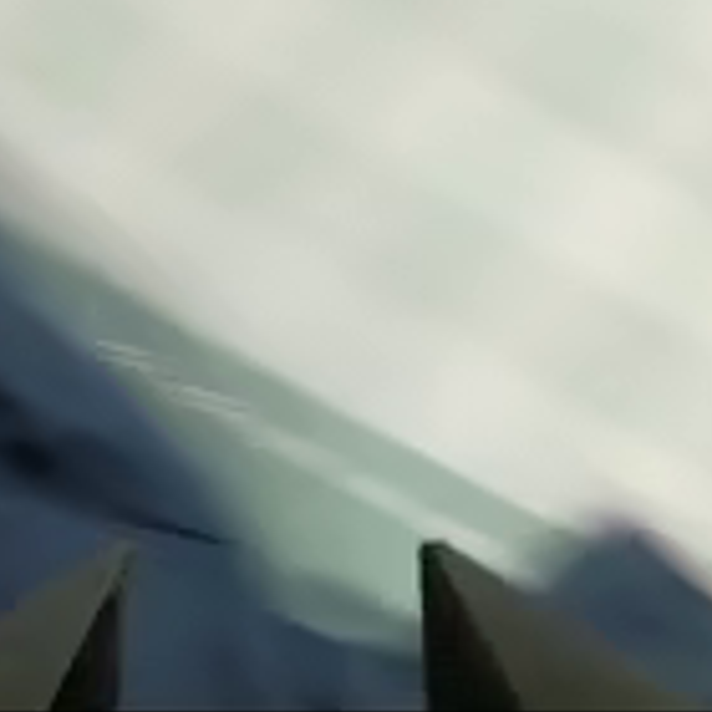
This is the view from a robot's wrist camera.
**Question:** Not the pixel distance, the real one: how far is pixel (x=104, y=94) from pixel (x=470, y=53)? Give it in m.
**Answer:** 0.126 m.

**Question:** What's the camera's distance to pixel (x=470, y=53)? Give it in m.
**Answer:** 0.403 m.

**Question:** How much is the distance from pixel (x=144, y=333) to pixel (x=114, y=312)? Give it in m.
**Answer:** 0.013 m.

